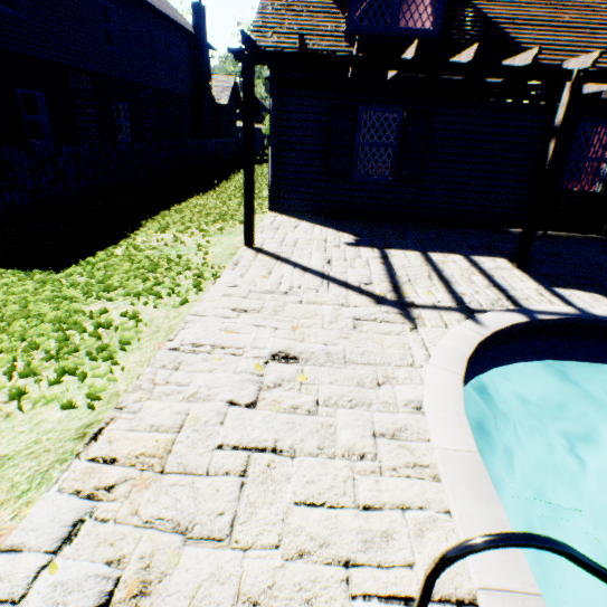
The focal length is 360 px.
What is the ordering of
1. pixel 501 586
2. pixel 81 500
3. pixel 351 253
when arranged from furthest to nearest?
pixel 351 253, pixel 81 500, pixel 501 586

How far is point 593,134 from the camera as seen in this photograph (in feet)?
26.3

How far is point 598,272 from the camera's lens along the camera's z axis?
245 inches

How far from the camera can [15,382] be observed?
2977mm

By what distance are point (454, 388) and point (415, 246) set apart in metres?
4.47

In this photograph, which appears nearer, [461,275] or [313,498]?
[313,498]

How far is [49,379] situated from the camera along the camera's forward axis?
119 inches

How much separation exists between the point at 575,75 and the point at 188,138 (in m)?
22.4

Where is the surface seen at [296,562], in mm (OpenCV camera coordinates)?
(-31, 1301, 1879)

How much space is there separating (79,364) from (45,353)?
43 cm

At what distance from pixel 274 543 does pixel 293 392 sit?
118cm

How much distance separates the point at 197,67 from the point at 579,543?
2769 centimetres

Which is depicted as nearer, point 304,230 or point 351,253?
point 351,253

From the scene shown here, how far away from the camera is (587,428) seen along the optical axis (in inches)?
209

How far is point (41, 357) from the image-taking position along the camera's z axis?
338cm

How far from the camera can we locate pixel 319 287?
4.96m

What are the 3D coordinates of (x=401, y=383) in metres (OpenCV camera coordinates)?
(0.87, 0.70, 3.18)

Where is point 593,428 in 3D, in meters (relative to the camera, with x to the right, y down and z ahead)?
(4.30, 1.84, 5.30)

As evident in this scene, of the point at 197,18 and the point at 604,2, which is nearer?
the point at 604,2

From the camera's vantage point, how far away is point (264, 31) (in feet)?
25.6

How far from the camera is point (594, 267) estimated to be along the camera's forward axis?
6439 mm

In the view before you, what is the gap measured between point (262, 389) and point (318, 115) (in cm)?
729

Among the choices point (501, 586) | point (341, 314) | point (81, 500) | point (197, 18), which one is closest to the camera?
point (501, 586)
